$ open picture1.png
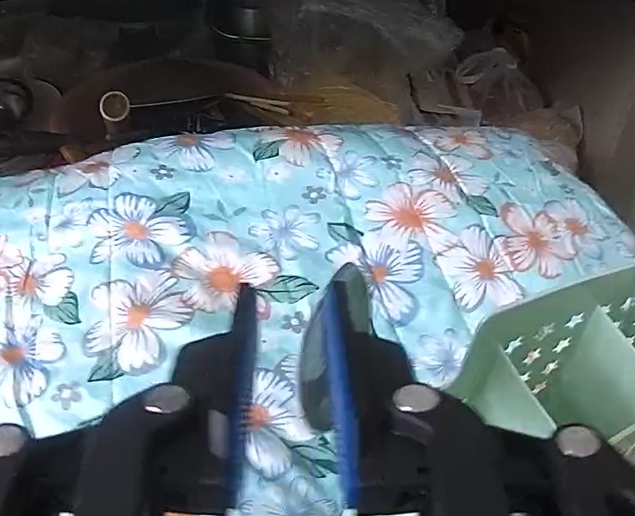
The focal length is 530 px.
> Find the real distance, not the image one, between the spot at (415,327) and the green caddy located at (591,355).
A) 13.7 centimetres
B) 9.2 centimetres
A
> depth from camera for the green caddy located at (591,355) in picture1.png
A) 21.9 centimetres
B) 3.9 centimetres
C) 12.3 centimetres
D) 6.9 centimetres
A
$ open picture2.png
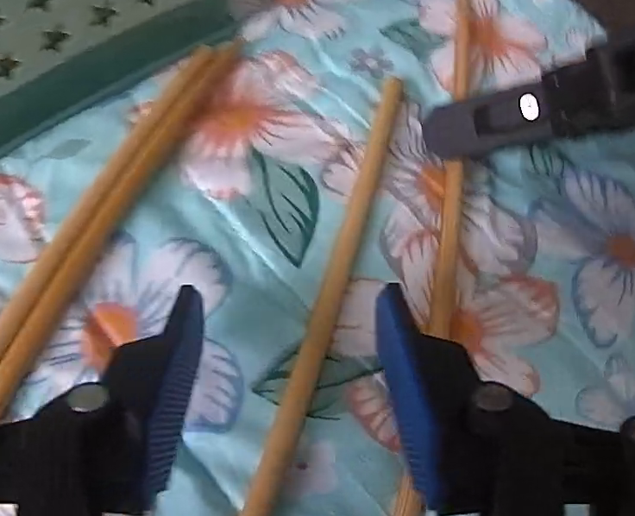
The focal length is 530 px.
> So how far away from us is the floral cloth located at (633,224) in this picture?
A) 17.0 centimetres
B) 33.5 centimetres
A
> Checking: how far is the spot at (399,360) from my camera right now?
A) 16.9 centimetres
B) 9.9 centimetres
B
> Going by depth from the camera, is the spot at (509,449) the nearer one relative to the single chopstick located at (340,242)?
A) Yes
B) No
A
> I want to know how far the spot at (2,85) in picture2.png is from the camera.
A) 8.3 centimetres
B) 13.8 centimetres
B
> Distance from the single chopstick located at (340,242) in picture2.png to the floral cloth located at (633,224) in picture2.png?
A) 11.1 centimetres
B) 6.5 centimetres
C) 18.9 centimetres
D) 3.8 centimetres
A
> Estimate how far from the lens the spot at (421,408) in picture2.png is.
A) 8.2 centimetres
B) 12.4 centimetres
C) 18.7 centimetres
A
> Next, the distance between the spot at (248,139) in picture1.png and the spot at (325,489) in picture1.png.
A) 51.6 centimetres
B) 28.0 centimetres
B
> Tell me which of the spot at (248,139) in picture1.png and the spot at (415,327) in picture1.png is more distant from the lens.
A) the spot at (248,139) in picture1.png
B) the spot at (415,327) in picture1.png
A
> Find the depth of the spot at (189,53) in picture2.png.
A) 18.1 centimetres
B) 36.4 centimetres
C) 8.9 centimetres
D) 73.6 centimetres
A
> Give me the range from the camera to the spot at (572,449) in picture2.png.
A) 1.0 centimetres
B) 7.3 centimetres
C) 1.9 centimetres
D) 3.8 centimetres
B
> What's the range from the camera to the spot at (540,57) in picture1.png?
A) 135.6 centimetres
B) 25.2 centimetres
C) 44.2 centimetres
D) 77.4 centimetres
D
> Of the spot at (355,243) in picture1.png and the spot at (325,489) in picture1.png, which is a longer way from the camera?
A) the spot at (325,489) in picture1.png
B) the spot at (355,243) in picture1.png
B
